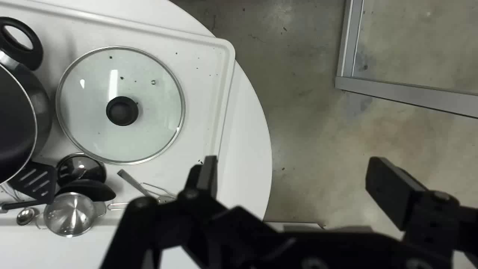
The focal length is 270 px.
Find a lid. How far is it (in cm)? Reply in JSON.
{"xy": [153, 123], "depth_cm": 58.3}
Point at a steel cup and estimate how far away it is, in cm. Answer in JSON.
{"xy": [71, 215], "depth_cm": 53.7}
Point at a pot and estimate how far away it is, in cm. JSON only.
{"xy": [16, 123], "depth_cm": 52.2}
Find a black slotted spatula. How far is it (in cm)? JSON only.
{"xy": [35, 181], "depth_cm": 51.0}
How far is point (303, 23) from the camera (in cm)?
125.1
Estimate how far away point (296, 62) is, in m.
1.290
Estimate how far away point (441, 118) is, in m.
1.587
